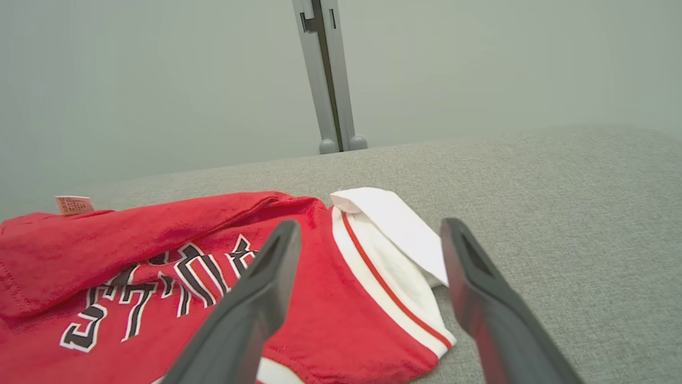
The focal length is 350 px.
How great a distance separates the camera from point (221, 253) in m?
0.259

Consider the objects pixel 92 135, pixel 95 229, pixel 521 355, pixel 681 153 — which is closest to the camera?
pixel 521 355

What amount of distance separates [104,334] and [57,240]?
0.272 ft

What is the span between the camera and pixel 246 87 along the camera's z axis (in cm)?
77.3

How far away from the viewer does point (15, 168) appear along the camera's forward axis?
892mm

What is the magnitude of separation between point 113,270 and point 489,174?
33.0 centimetres

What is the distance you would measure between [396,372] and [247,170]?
1.060 feet

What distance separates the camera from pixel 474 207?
29.8 cm

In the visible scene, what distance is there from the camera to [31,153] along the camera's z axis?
0.872 meters

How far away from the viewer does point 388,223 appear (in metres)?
0.237

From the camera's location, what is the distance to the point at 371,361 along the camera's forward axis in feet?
0.579

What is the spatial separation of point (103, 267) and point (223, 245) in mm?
82

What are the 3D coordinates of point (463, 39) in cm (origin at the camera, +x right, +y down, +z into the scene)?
(24.3, -30.1, 69.5)

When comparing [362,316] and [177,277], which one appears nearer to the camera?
[362,316]

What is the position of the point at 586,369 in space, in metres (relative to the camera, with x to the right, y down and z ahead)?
(0.127, 0.092, 0.172)

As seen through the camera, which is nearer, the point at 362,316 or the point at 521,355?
the point at 521,355

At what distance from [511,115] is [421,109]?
197 millimetres

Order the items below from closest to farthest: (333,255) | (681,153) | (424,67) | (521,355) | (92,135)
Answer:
(521,355) < (333,255) < (681,153) < (424,67) < (92,135)

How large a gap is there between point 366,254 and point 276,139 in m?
0.648

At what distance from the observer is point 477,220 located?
0.924 ft

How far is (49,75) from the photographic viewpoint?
0.774 metres

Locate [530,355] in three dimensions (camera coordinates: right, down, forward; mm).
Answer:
(35, 30, 63)

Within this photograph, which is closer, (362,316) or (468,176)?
(362,316)
